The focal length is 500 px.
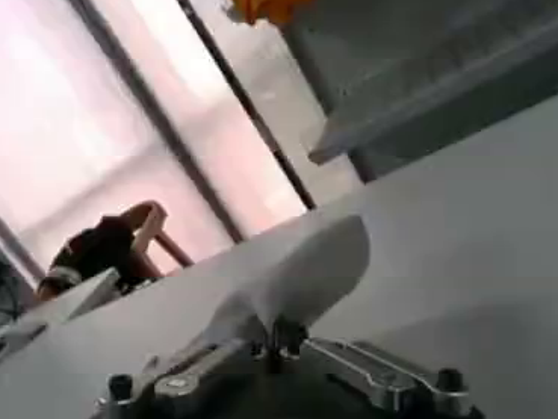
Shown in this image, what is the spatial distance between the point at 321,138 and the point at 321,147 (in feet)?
0.21

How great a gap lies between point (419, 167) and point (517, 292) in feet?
0.88

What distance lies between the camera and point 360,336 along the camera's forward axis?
1.128 ft

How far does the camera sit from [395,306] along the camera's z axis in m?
0.35

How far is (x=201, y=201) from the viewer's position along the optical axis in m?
2.10

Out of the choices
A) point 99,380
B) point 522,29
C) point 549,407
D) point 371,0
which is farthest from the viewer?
point 371,0

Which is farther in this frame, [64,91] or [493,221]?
[64,91]

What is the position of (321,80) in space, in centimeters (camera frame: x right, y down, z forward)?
(11.9, -36.7, 145.8)

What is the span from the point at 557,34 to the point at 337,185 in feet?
3.10

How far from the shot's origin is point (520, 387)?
23.7 centimetres

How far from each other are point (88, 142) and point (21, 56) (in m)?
0.42

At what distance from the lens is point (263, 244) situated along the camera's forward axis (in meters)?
0.62

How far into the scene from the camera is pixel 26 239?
251.1 centimetres

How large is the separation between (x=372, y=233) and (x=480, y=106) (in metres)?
1.02

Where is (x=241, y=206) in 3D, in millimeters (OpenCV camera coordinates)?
(-156, -11, 2035)

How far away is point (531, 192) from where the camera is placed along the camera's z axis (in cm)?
37.7

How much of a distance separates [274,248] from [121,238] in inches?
59.95

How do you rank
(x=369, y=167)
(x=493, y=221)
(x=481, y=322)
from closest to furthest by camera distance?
(x=481, y=322) → (x=493, y=221) → (x=369, y=167)

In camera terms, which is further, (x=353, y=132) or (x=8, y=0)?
(x=8, y=0)

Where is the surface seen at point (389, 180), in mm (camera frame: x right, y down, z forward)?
(121, -31, 560)

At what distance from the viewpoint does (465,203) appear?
0.42 metres

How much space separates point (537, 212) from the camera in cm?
35.1

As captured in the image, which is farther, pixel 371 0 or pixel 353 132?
pixel 371 0
